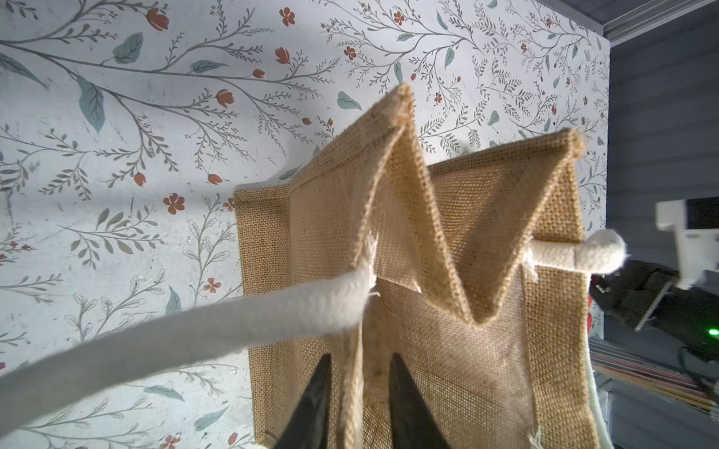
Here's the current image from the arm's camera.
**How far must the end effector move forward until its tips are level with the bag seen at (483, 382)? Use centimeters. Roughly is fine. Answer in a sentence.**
The forward distance from the fingertips along the gripper's pointing direction to the bag seen at (483, 382) is 4 cm.

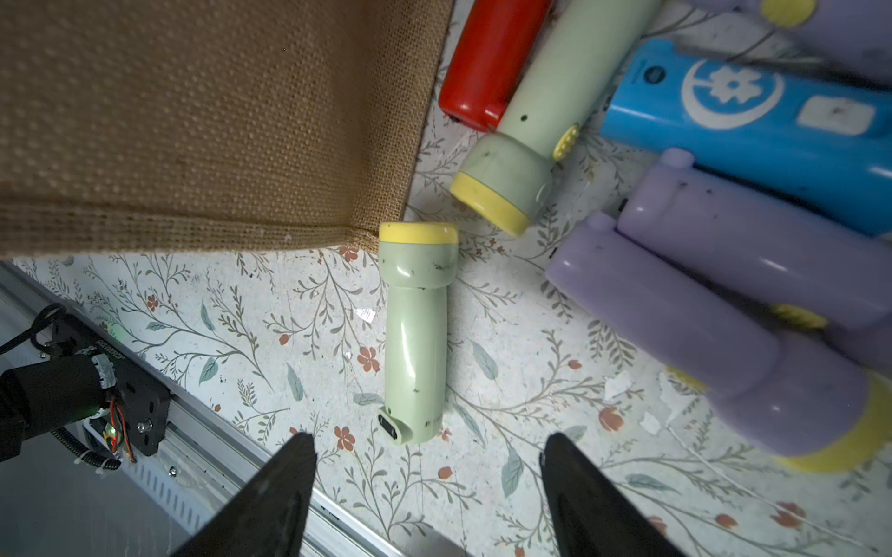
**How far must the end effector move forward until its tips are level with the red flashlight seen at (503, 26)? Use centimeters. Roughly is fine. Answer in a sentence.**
The forward distance from the fingertips along the gripper's pointing direction to the red flashlight seen at (503, 26) is 12 cm.

